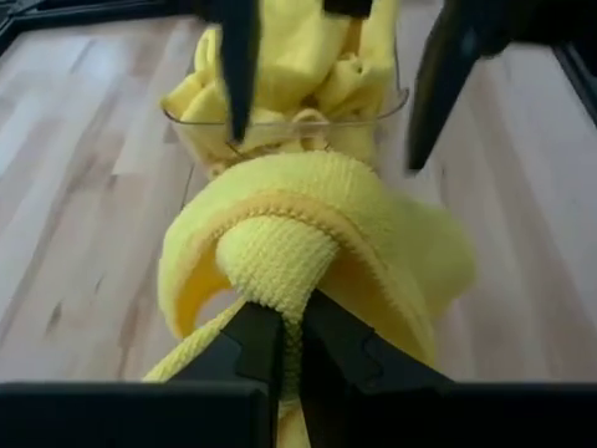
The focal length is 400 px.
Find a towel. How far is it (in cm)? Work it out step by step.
Pixel: (326, 69)
Edge pixels: (175, 88), (394, 88)
Size in the image = 394 - 175 = 219 px
Real size ~ 17.0 cm
Distance = focal length * real size / size in the image = 400 * 17.0 / 219 = 31.1 cm
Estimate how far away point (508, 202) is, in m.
0.32
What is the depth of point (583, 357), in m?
0.24
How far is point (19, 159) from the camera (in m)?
0.45
